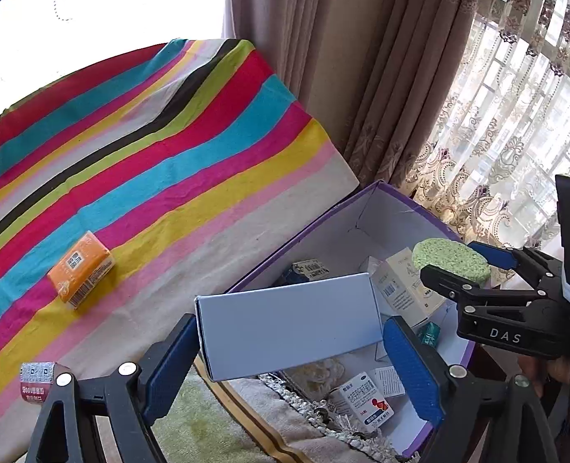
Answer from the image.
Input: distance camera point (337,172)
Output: 37.2 cm.
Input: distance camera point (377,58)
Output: 73.6 cm.
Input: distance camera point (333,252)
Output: 40.8 cm.
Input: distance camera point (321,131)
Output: 39.0 cm.
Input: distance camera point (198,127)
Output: 41.2 cm.
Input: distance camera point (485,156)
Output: 71.3 cm.
